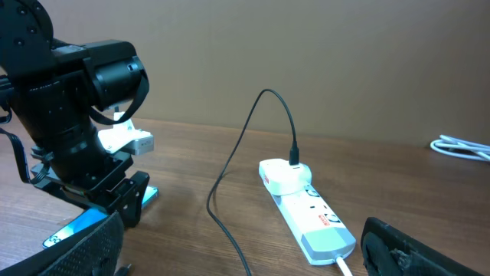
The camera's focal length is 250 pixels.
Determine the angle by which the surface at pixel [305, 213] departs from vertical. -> 85°
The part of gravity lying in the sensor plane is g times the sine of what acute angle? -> 64°
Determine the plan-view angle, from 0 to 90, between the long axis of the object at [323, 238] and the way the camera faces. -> 22°
